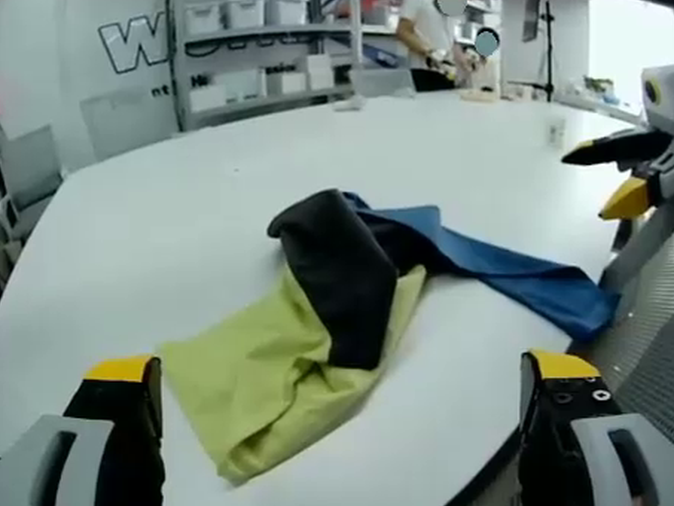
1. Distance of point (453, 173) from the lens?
Close to 50.6 cm.
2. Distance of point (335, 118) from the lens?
Close to 97.4 cm.
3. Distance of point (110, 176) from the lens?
Close to 66.7 cm.
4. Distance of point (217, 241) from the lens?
Close to 36.9 cm.
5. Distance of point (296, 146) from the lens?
Close to 70.1 cm.
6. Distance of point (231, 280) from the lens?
Close to 30.6 cm.
